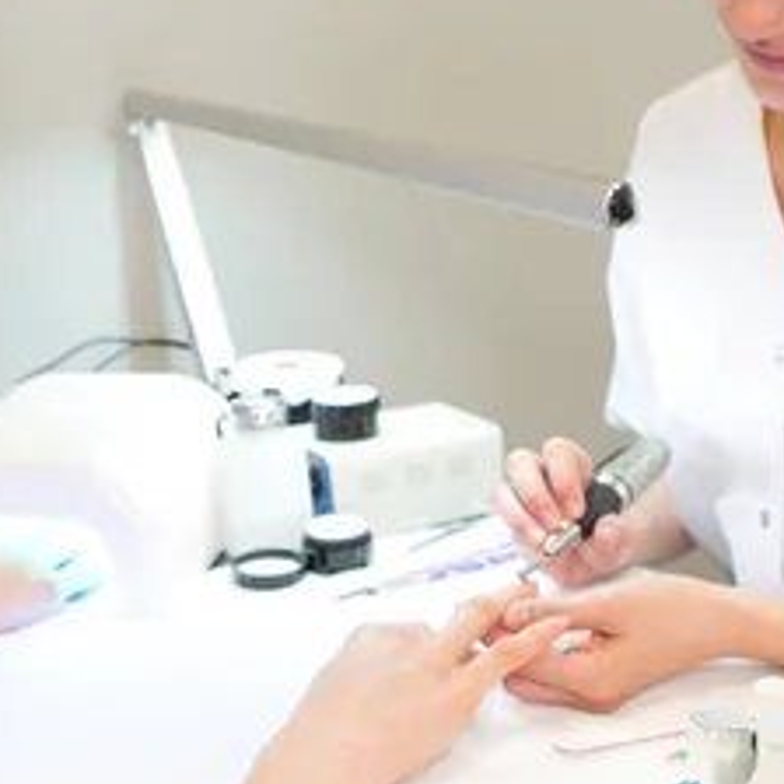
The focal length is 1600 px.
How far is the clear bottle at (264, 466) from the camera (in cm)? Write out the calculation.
Edge pixels: (256, 393), (266, 553)
Physical size: about 13.3 cm
Size in pixels = sqrt((266 - 256)^2 + (553 - 393)^2) = 160 px
Distance = focal length * physical size / size in pixels = 1600 * 13.3 / 160 = 133.0 cm
